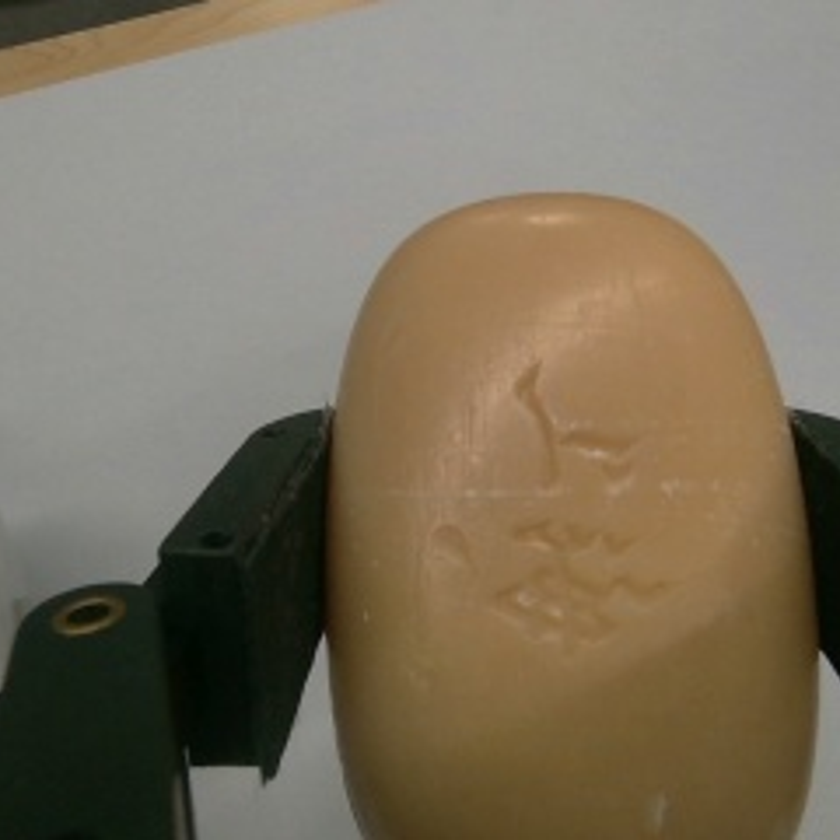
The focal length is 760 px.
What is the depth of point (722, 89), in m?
0.36
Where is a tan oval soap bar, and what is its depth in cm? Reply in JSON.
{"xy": [572, 621], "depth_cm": 7.6}
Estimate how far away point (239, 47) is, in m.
0.36
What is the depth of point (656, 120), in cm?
34.1
